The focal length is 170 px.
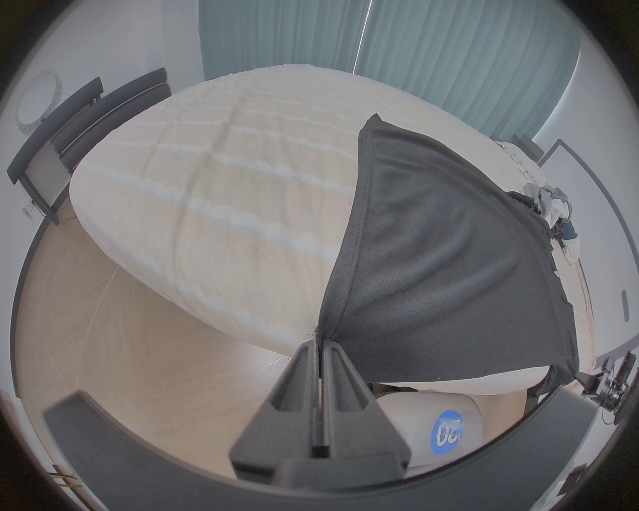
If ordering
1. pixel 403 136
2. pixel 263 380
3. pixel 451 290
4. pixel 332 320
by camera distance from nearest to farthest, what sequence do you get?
pixel 332 320
pixel 451 290
pixel 403 136
pixel 263 380

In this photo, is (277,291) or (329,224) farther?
(329,224)

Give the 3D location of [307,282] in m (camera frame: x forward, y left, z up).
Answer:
(0.128, 0.008, -0.020)

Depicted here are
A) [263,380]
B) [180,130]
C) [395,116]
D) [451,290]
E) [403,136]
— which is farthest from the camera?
[263,380]

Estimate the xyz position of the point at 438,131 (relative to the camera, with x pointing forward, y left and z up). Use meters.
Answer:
(0.373, -0.348, 0.362)

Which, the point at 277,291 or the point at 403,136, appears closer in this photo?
the point at 277,291

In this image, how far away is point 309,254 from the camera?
0.14 m

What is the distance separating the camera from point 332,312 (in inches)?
4.25

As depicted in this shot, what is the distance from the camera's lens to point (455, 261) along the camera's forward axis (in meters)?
0.15

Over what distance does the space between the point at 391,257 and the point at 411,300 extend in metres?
0.04

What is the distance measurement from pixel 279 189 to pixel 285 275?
89mm

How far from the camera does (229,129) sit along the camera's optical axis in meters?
0.20

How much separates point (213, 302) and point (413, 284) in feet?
0.52

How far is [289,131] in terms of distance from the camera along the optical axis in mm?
221

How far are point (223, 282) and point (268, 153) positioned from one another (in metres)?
0.16

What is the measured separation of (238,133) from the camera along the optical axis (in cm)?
20.3

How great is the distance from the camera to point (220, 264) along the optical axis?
0.12 meters

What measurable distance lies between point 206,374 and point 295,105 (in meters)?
0.71

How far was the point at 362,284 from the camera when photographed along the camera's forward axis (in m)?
0.12

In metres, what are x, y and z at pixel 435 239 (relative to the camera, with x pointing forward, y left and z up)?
(0.158, -0.121, 0.016)

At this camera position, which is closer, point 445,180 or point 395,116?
point 445,180

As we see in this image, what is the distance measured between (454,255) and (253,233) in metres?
0.19

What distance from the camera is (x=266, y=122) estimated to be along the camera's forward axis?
0.745ft
